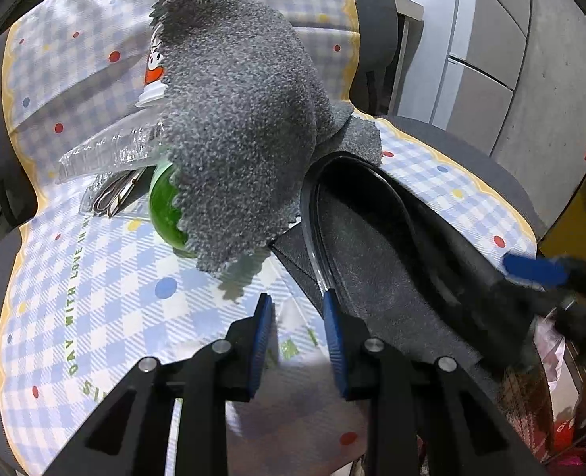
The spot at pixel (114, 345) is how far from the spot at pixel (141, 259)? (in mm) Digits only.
62
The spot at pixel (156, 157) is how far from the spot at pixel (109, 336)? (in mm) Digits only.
110
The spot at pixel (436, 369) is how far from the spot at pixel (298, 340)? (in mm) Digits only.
70
